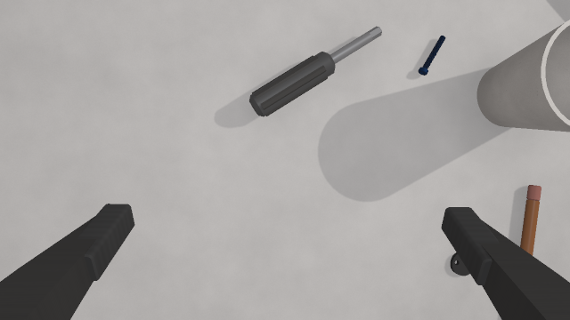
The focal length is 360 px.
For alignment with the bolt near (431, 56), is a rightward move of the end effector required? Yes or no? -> Yes
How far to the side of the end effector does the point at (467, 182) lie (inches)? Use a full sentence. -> The off-center distance of the point at (467, 182) from the gripper centerline is 6.1 inches to the right.
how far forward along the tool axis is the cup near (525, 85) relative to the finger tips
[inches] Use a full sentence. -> The along-axis distance from the fingertips to the cup near (525, 85) works out to 5.5 inches.
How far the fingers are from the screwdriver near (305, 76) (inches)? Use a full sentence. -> The straight-line distance between the gripper tips and the screwdriver near (305, 76) is 6.8 inches.
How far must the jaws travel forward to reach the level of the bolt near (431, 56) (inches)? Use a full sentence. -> Measured along the approach axis, the fingertips are short of the bolt near (431, 56) by 8.1 inches.
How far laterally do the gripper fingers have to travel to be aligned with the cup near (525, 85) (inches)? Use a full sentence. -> The arm's lateral step to align the jaws with the cup near (525, 85) is 6.3 inches to the right.
